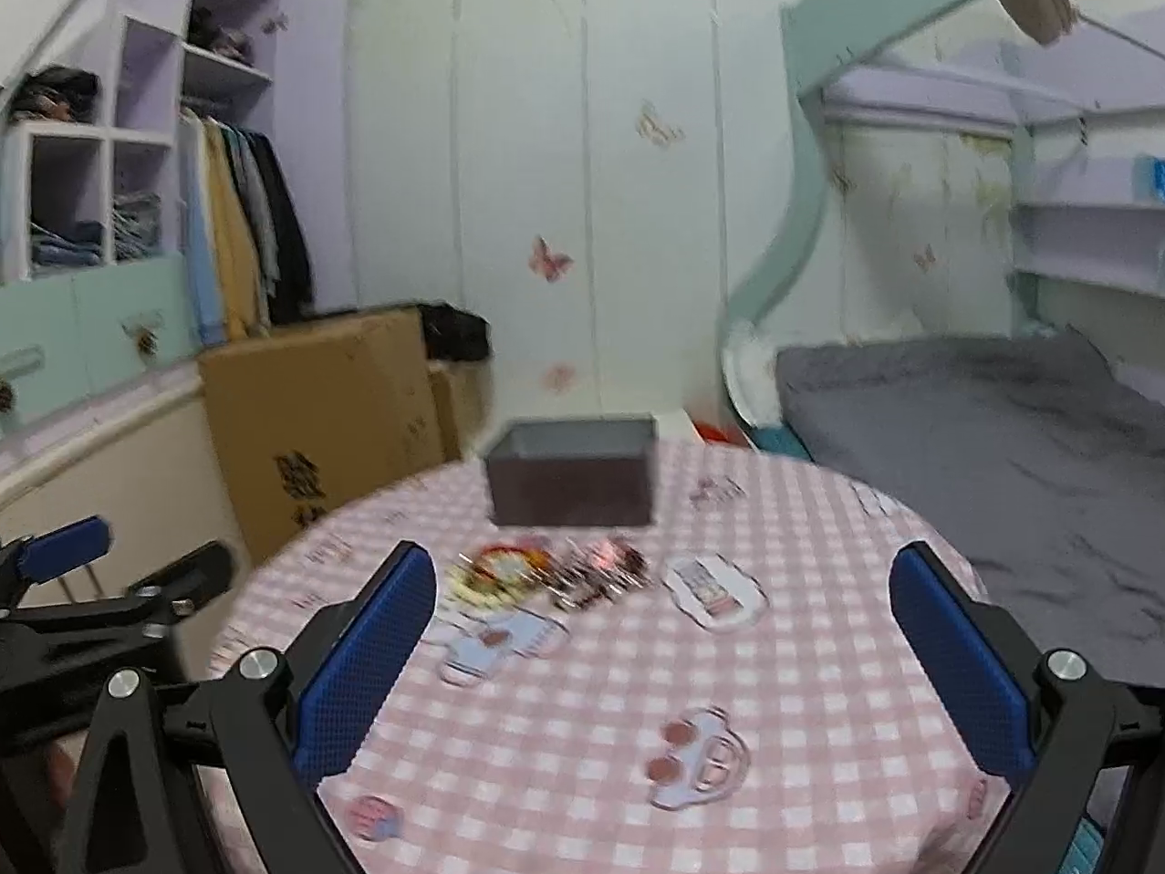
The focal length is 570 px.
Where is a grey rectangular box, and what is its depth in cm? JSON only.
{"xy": [549, 473], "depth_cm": 45.0}
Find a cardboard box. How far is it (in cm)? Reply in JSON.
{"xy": [321, 414], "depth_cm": 93.2}
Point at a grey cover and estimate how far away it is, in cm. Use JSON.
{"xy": [1127, 534], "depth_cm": 61.7}
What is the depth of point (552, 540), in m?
0.446
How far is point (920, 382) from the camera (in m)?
1.352
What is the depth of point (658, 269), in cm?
164.3
